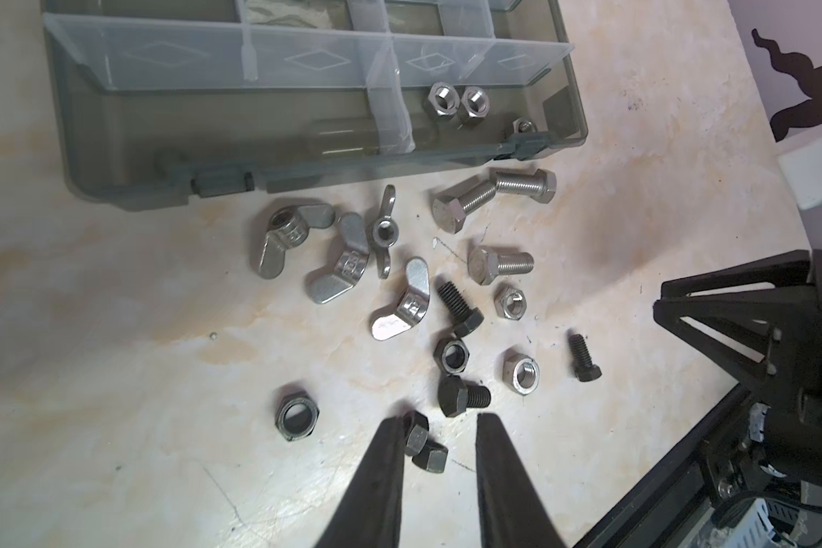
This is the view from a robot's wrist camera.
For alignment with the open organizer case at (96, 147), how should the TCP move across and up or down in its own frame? 15.8 centimetres to the left; 4.6 centimetres up
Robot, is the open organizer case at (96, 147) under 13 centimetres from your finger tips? no
